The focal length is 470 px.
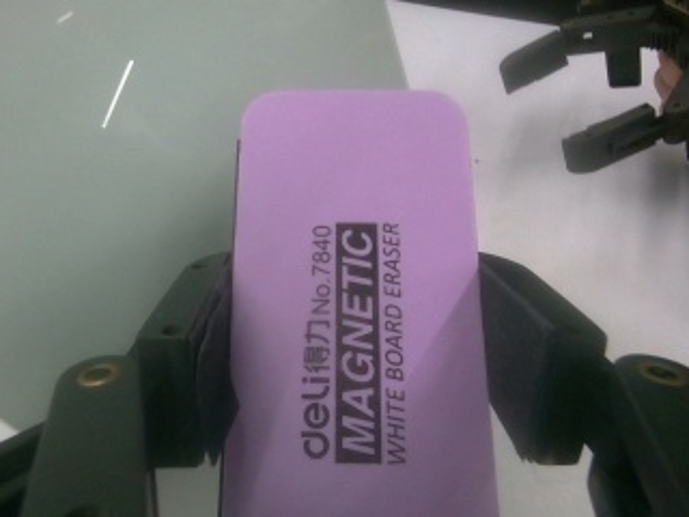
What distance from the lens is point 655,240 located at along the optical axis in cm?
29.3

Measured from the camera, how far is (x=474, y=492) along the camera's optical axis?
79mm

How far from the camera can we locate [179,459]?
0.067 meters

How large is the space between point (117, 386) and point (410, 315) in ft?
0.159

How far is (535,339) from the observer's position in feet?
0.238

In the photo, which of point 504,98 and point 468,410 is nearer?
point 468,410

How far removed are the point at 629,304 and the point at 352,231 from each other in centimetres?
23.5

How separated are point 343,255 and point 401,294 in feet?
0.041

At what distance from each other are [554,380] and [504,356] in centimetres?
1.1

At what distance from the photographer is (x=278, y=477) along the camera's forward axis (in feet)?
0.244

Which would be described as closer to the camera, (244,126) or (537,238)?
(244,126)

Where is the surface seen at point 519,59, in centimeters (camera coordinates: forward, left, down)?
(29.8, -10.8, -12.4)

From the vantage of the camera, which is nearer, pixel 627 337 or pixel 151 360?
pixel 151 360

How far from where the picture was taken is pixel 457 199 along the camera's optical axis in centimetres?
9.0

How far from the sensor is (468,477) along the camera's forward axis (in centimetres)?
7.9

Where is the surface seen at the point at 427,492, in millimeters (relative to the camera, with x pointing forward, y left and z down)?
(77, -13, 38)

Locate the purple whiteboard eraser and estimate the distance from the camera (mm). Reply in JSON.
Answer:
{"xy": [356, 313], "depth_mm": 82}

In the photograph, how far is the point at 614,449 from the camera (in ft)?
0.220
